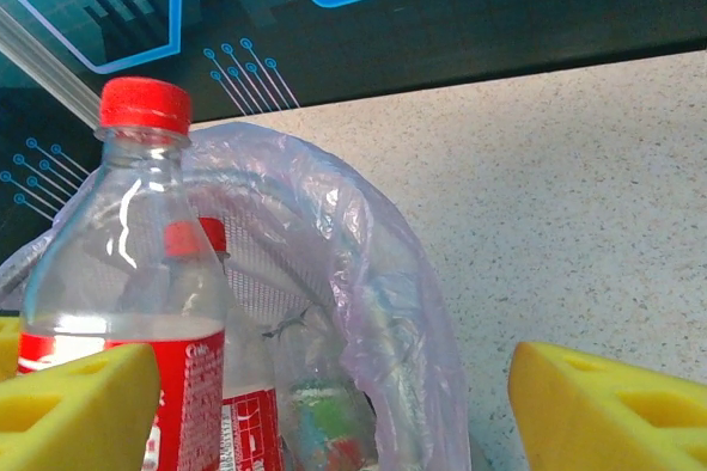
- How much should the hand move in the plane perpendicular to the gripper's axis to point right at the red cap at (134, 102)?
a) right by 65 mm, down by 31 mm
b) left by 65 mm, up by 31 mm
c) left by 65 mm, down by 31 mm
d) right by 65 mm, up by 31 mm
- b) left by 65 mm, up by 31 mm
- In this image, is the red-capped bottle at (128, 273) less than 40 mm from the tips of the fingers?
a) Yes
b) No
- b) No
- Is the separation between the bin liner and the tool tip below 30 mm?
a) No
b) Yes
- a) No
